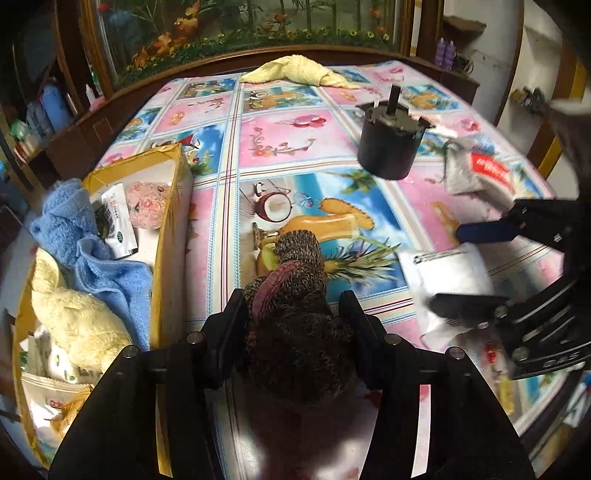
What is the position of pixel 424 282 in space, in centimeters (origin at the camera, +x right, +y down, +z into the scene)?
(9.2, 2.8, 13.9)

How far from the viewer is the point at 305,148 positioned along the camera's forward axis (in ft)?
0.756

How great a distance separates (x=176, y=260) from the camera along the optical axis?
0.133m

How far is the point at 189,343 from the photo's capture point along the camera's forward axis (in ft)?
0.233

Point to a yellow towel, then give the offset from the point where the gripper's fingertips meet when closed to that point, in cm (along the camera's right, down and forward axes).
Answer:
(299, 72), offset (1.3, -35.8, 21.7)

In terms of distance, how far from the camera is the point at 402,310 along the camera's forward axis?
0.130 metres

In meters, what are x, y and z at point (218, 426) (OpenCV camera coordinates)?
(-0.042, 0.104, 0.092)

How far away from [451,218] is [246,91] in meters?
0.405

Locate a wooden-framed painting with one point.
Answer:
[240, 33]

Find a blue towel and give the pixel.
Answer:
(88, 254)

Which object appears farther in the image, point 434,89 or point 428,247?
point 434,89

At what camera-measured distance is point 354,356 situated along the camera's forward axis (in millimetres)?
85

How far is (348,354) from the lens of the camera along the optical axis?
3.34 inches

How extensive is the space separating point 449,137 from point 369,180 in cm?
20.1

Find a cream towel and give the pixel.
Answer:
(77, 325)

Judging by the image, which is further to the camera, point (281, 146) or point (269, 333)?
point (281, 146)

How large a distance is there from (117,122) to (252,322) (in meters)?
1.543

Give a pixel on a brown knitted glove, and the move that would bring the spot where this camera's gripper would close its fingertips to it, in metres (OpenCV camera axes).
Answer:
(295, 295), offset (0.002, -0.011, -0.030)

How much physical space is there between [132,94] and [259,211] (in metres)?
1.366

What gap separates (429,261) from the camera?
14.8 cm

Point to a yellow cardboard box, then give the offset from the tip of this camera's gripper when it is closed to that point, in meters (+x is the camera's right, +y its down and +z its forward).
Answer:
(170, 206), offset (-0.080, -0.058, 0.002)

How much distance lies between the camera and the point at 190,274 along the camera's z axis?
5.87 inches

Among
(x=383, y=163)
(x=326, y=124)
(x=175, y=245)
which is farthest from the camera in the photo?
(x=326, y=124)
